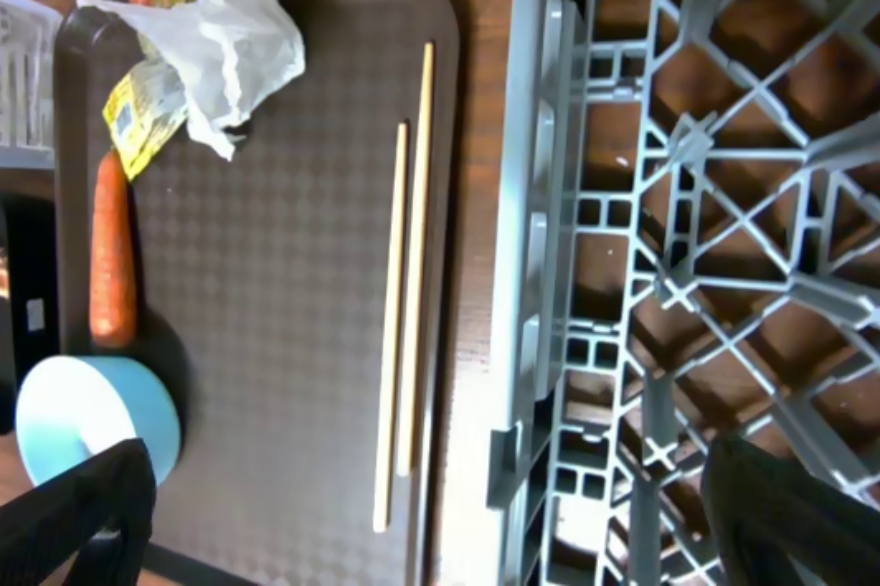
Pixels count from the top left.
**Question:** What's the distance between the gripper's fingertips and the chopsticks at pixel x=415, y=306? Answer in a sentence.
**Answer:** The distance from the fingertips to the chopsticks at pixel x=415, y=306 is 0.207m.

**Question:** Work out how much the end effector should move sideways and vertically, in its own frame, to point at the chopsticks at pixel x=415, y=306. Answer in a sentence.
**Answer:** To line the gripper up with the chopsticks at pixel x=415, y=306 in its own frame, it should move 0.012m left and 0.063m down.

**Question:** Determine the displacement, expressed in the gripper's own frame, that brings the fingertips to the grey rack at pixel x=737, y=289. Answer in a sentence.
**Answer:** The fingertips will meet the grey rack at pixel x=737, y=289 after a gripper-frame move of 0.135m right, 0.029m down and 0.146m forward.

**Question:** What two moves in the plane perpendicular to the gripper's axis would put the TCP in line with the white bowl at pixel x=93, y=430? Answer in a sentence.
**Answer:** To line the gripper up with the white bowl at pixel x=93, y=430 in its own frame, it should move 0.263m left and 0.198m down.

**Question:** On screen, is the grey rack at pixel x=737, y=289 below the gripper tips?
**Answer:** No.

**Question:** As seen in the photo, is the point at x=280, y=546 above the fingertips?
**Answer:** No.

